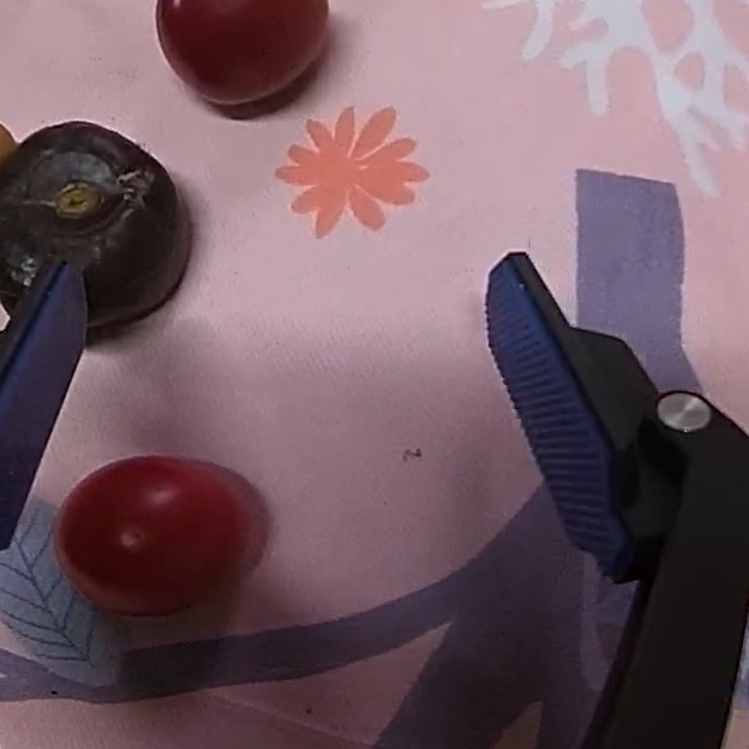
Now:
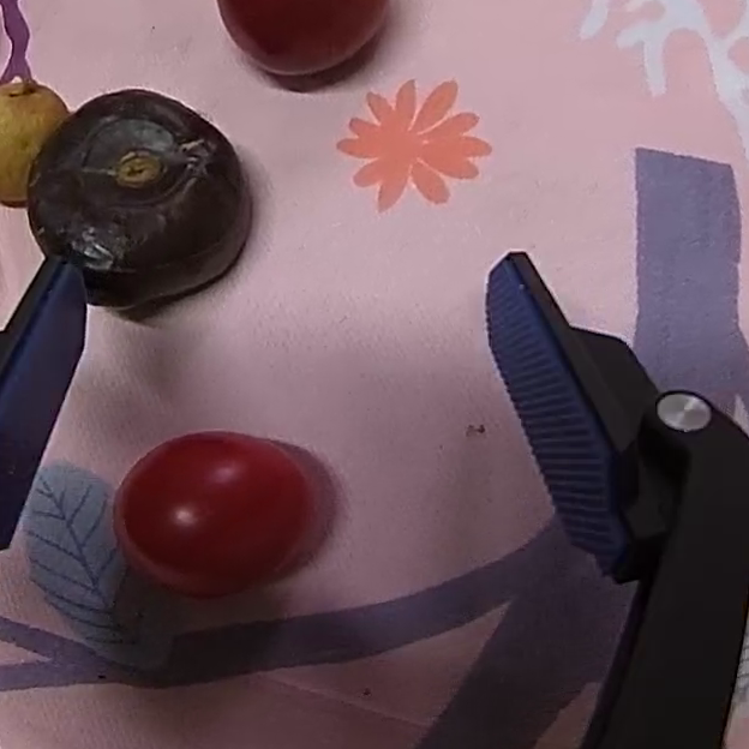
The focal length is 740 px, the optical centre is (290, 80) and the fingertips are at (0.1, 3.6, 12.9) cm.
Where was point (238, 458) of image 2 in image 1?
[174, 482]
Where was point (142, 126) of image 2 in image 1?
[81, 158]
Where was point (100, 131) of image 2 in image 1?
[40, 164]
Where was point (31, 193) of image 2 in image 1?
out of view
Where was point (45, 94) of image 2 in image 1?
out of view
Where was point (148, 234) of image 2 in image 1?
[83, 265]
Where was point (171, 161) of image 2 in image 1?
[108, 192]
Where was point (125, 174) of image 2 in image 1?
[65, 206]
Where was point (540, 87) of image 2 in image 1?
[480, 110]
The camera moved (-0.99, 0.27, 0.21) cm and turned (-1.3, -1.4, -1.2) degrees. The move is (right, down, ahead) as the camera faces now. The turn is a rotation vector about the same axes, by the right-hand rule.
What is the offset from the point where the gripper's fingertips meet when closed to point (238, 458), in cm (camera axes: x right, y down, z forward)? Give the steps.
Match in image 1: (174, 482)
Lens distortion: too large to triangulate
Depth by eye ≈ 10.7 cm
Right of the camera ≈ -0.8 cm
Down from the camera ≈ 6.1 cm
From the fingertips = (right, down, depth) - fingertips = (-0.8, 6.1, 10.7) - (0.1, 3.6, 12.9) = (-0.9, 2.5, -2.2) cm
Between the fingers? maybe
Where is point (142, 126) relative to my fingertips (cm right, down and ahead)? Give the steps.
Match in image 1: (81, 158)
Lens distortion: too large to triangulate
Depth by eye ≈ 14.9 cm
Right of the camera = (x - centre x) · depth / focal length = (142 - 290) · 14.9 / 740 = -3.0 cm
Down from the camera = (y - centre y) · depth / focal length = (126 - 80) · 14.9 / 740 = 0.9 cm
From the fingertips = (right, down, depth) - fingertips = (-3.0, 0.9, 14.9) - (0.1, 3.6, 12.9) = (-3.1, -2.7, 2.0) cm
Between the fingers? no
